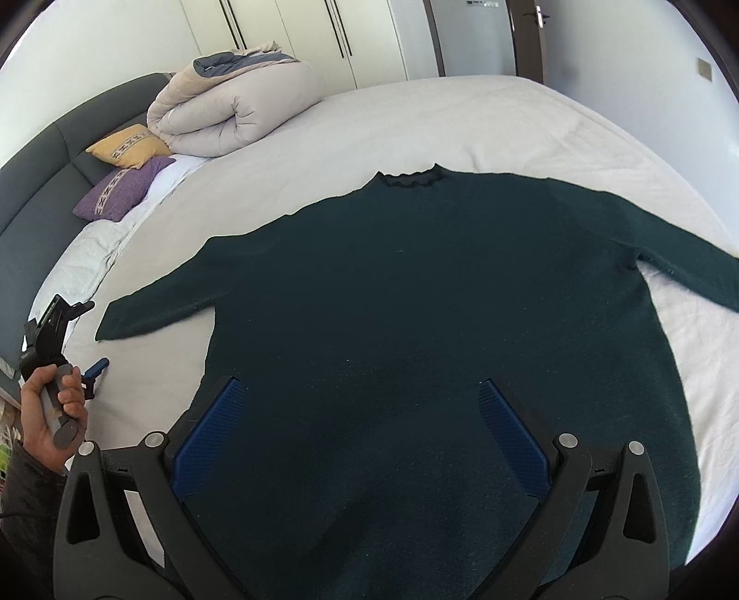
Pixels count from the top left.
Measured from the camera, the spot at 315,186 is 63.1 centimetres away.
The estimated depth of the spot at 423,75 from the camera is 185.2 centimetres.
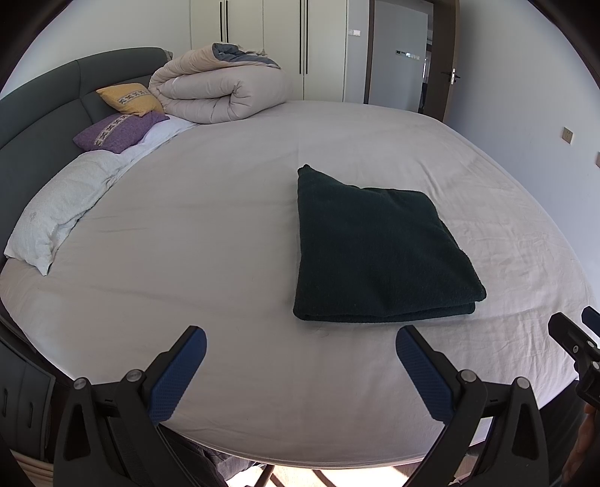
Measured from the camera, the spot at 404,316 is 23.9 centimetres away.
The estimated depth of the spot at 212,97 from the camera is 85.9 centimetres.
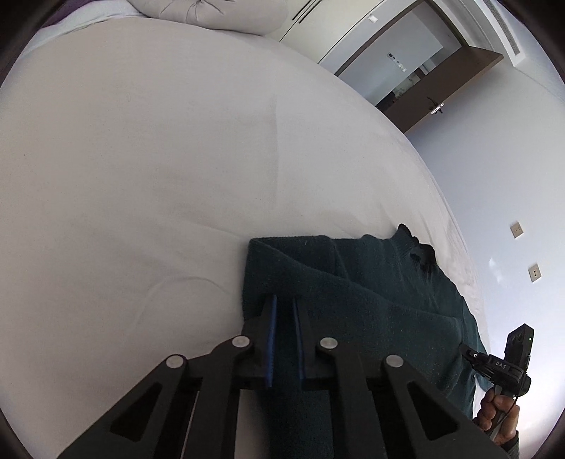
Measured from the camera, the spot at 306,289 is 12.1 centimetres away.
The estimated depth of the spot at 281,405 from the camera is 8.8 centimetres.
